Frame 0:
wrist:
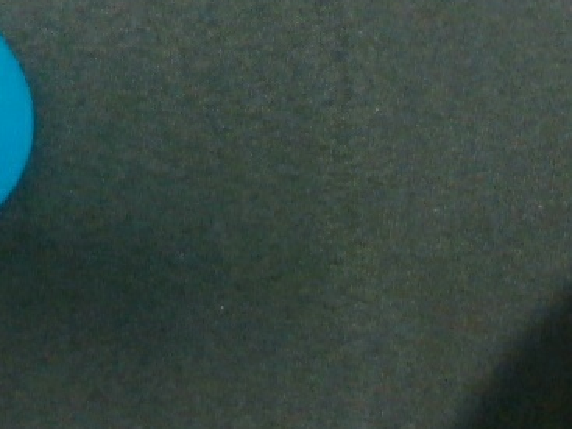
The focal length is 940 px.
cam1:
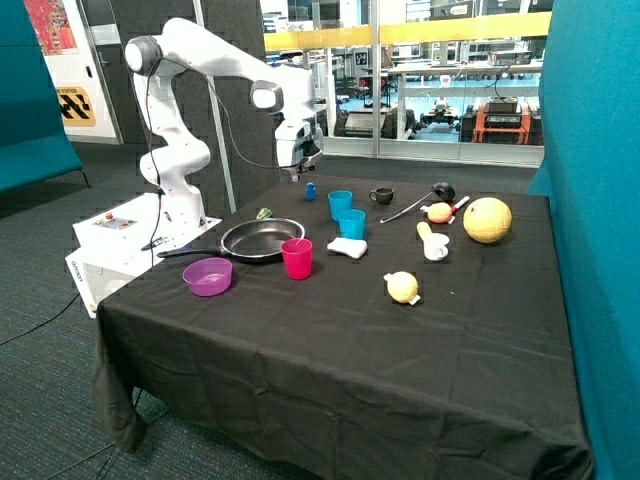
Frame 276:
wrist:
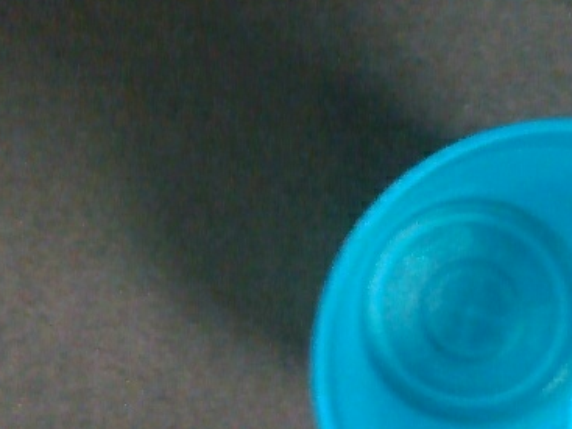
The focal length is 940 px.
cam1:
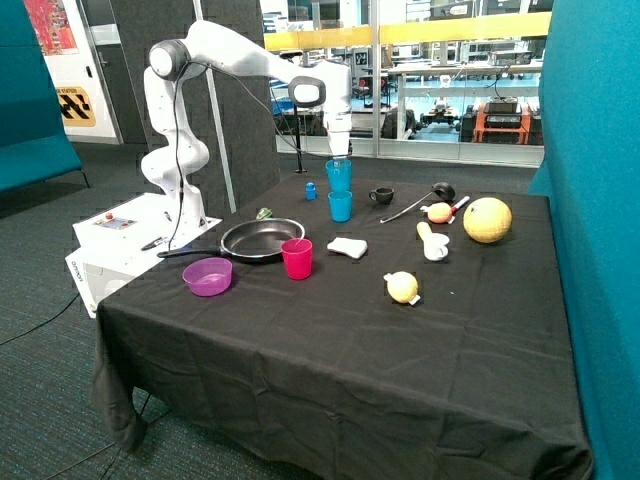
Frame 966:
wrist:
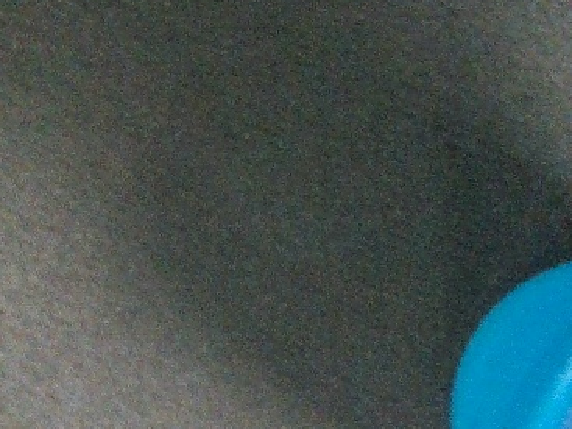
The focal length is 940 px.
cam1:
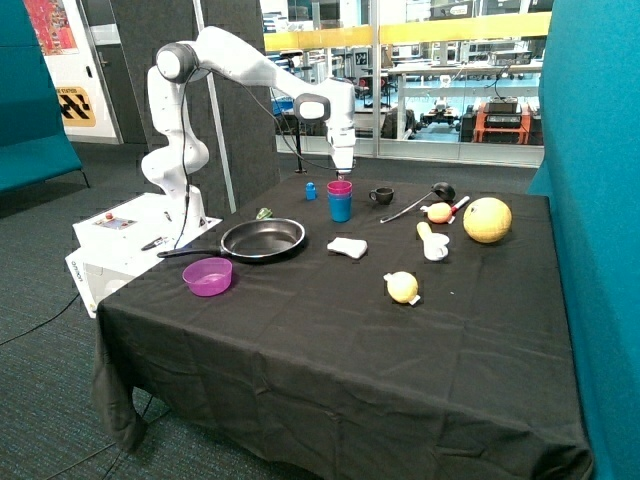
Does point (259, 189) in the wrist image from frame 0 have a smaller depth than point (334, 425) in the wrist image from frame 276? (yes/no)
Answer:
no
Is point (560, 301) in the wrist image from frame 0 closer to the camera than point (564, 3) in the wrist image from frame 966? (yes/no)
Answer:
no
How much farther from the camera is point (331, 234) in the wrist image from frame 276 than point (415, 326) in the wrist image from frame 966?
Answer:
49 millimetres
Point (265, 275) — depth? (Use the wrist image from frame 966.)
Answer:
177 millimetres
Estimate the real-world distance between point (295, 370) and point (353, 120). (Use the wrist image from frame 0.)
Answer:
62 millimetres
